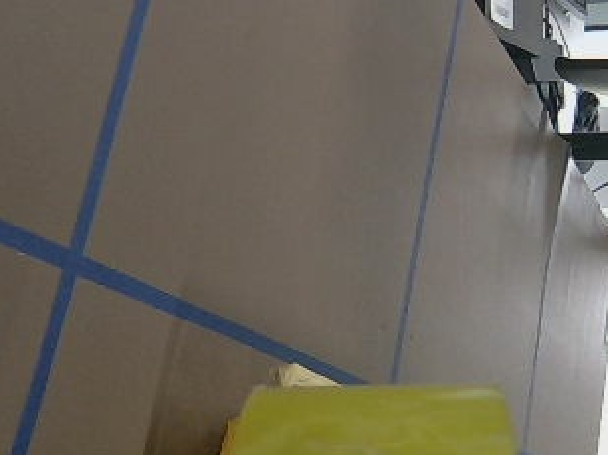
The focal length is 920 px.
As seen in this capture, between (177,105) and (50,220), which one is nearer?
(50,220)

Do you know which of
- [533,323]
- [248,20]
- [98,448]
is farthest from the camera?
[533,323]

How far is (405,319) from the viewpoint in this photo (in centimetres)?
79.2

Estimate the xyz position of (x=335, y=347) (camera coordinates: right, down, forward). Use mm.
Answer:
(23, 89, 687)

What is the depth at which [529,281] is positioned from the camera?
3.614 ft

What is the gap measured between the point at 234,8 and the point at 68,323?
8.65 inches

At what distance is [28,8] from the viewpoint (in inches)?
16.26

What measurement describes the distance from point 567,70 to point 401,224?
0.417m

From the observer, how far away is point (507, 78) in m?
1.005

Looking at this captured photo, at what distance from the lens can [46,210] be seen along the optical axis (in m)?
0.430

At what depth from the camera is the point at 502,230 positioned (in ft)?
3.301

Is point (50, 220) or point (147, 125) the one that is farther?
point (147, 125)

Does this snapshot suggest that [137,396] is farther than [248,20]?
No

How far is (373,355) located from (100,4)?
0.392 m

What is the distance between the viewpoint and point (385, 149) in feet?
2.433

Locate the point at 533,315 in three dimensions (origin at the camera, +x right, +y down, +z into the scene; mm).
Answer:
(278, 106, 1123)

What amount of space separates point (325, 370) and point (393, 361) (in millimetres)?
117

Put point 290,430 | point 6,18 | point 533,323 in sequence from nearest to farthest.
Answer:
point 290,430 → point 6,18 → point 533,323

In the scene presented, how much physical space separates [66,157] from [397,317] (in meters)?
0.406

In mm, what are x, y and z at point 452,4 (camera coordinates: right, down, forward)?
(139, -209, 854)

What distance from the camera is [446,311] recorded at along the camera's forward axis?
872mm

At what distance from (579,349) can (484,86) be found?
0.542 m

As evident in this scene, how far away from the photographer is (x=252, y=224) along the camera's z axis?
582 mm
